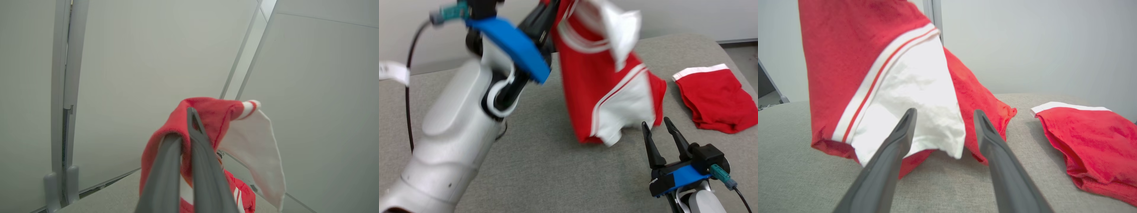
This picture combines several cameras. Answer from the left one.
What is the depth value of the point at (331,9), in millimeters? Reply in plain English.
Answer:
The camera is separated from the point at (331,9) by 615mm.
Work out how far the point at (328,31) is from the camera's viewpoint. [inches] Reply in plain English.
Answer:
The point at (328,31) appears at a camera distance of 24.6in.
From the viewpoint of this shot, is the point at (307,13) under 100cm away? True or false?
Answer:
true
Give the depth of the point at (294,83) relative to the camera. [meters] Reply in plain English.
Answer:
The point at (294,83) sits 0.711m from the camera.
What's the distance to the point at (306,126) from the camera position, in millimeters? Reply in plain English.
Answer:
The range from the camera to the point at (306,126) is 680mm.
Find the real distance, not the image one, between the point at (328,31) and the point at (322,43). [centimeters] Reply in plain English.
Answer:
distance from the point at (328,31) to the point at (322,43) is roughly 5.8cm
